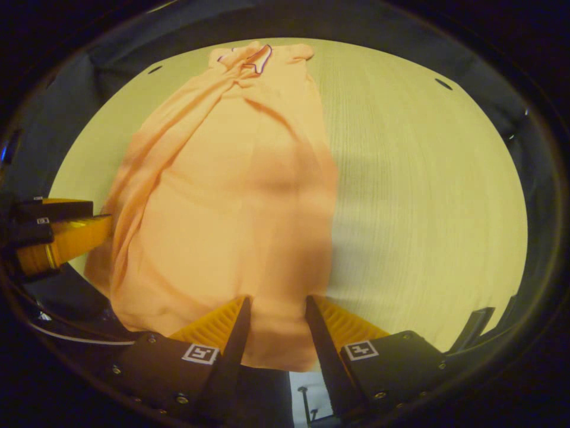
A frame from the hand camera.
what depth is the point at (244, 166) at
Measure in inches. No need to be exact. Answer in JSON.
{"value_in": 5}

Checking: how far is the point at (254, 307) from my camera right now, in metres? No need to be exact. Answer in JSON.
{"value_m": 0.11}

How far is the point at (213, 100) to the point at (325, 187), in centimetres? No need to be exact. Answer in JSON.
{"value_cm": 16}

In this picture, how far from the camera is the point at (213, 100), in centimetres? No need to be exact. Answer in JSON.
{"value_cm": 15}

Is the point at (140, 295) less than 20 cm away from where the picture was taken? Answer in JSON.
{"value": true}

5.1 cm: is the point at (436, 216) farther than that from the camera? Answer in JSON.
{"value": true}

